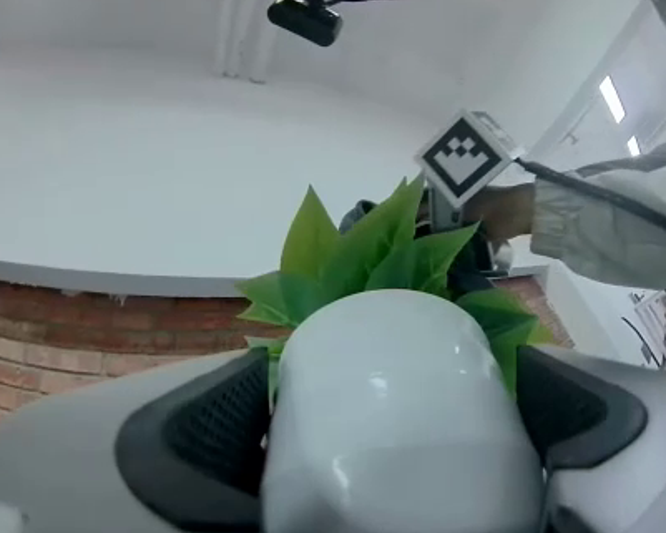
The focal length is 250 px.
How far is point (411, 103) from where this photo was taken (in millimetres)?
1763

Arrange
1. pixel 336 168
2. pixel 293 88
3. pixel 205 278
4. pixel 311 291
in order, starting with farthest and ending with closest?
pixel 293 88, pixel 336 168, pixel 205 278, pixel 311 291

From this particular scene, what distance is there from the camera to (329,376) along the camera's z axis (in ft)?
0.264

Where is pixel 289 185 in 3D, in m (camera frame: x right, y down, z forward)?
(-0.160, -0.284, 0.869)

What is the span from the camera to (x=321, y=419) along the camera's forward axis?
0.072 meters

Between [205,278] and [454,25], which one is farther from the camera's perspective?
[454,25]

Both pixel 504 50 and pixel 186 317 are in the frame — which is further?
pixel 504 50

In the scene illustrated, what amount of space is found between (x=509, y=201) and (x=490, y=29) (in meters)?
2.296

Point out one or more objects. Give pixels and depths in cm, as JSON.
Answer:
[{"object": "pot", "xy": [394, 424], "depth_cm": 6.3}]

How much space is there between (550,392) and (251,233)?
72.1 centimetres

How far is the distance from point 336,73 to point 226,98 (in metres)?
0.892

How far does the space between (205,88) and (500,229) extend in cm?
150.2

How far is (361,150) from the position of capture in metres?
1.192

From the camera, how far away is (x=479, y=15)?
110.2 cm

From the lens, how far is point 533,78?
1117mm

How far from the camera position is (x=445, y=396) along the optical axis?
66mm

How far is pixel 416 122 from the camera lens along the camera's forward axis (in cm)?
177.6

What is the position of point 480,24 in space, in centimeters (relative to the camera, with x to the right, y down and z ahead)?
(104.1, -187.4, 115.5)
